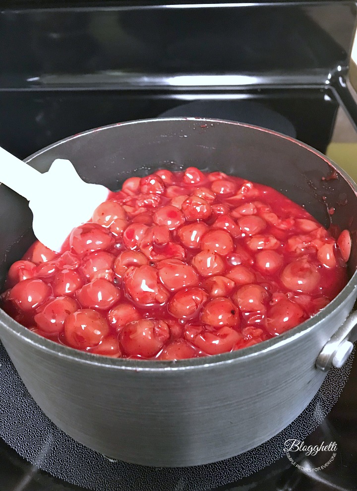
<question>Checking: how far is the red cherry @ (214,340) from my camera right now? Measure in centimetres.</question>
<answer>About 29 centimetres</answer>
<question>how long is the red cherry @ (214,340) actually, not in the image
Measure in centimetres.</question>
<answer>About 2 centimetres</answer>
